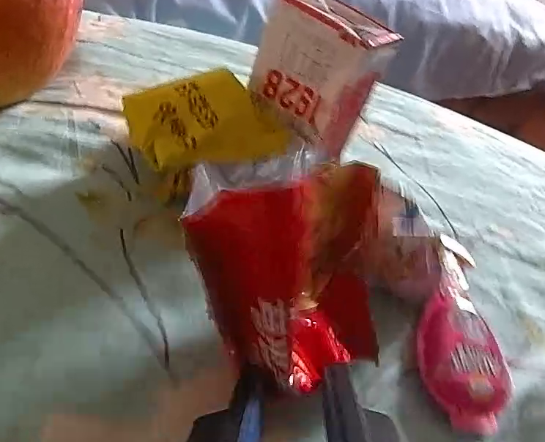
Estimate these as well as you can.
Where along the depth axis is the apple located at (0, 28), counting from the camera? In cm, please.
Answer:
16 cm.
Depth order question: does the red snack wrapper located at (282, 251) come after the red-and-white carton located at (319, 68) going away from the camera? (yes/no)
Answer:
No.
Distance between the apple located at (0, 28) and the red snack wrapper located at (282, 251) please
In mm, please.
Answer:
162 mm.
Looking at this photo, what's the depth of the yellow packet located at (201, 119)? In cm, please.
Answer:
17 cm.
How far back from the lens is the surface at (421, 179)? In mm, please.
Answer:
253 mm.
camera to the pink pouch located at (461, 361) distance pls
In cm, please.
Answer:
16 cm.
